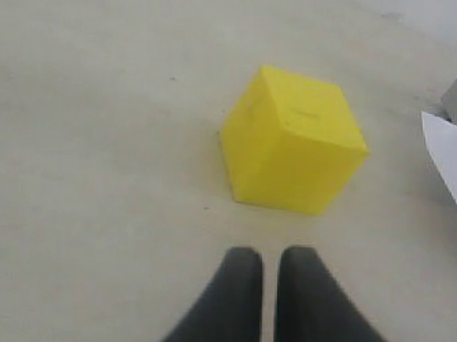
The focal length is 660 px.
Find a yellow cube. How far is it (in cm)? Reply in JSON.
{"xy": [291, 140], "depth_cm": 36.5}
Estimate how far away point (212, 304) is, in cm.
9.2
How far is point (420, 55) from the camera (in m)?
0.70
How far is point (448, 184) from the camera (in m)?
0.47
